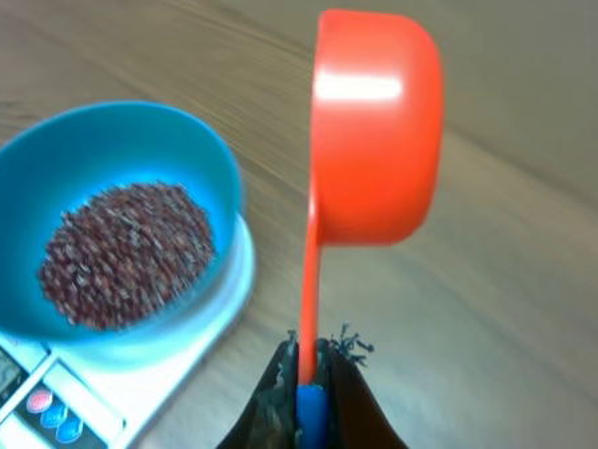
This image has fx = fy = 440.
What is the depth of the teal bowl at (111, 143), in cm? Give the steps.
True size: about 15.4 cm
Edge pixels: (75, 110), (111, 338)
Size in pixels = sqrt((111 - 75)^2 + (338 - 110)^2) = 231 px
Depth = focal length * true size / size in pixels = 440 * 15.4 / 231 = 29.3 cm
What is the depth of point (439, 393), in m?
0.307
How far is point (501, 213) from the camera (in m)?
0.392
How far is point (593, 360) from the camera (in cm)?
32.5
